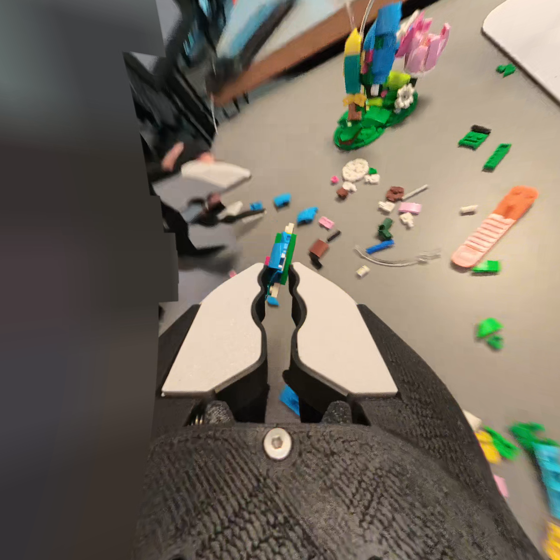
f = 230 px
**Question:** How far back from the spot at (350, 305) is the spot at (271, 280) along the optical axis? In metres, please. Tell me briefly.
**Answer:** The spot at (271, 280) is 0.041 meters farther back.

**Question:** Give me the range from the camera to the spot at (498, 141). In metres, please. Tell me briefly.
**Answer:** Estimated at 0.205 meters.

**Question:** Of the spot at (247, 32) and the spot at (488, 96), which is a longer way from the camera? Tell me briefly.
**Answer:** It would be the spot at (247, 32).

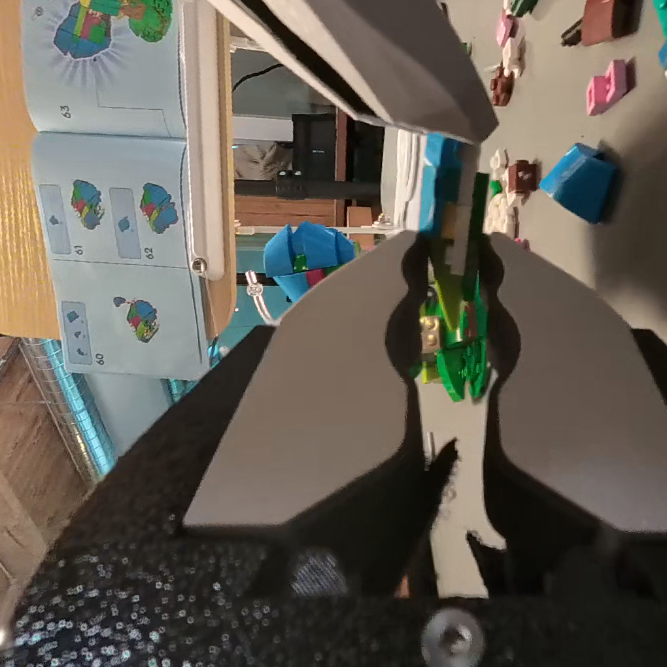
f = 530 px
**Question:** Give me the range from the camera to the spot at (506, 630). In metres, please. Tell me briefly.
**Answer:** Estimated at 0.051 meters.

**Question:** Of the spot at (454, 14) and the spot at (602, 17), which is a longer way from the camera? Tell me briefly.
**Answer:** It would be the spot at (454, 14).

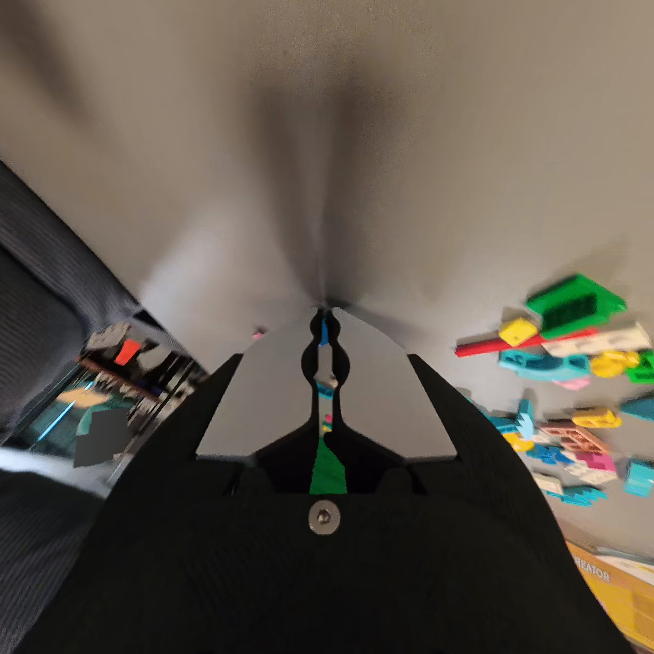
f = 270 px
**Question:** Give me the range from the camera to the spot at (41, 575). In metres, please. Tell me briefly.
**Answer:** Estimated at 0.159 meters.

**Question:** Of the spot at (212, 458) and the spot at (125, 384), which is a longer way from the camera? Tell me briefly.
**Answer:** It would be the spot at (125, 384).

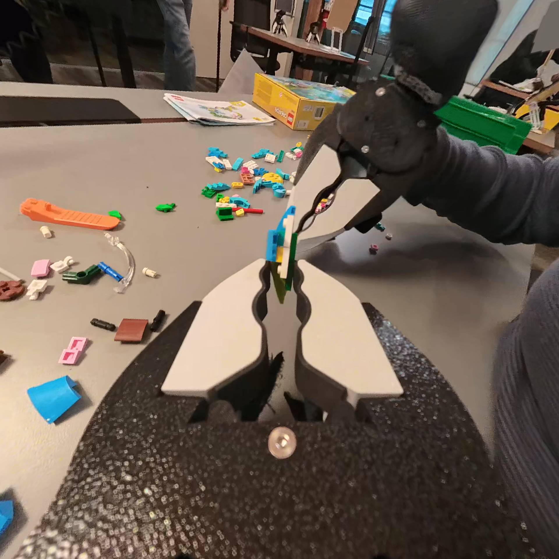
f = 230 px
**Question:** Give me the range from the camera to the spot at (186, 49). In metres, please. Tell me briefly.
**Answer:** Estimated at 1.586 meters.

**Question:** Of the spot at (297, 55) and the spot at (281, 86), which is a longer way from the camera? Tell me briefly.
**Answer:** It would be the spot at (297, 55).

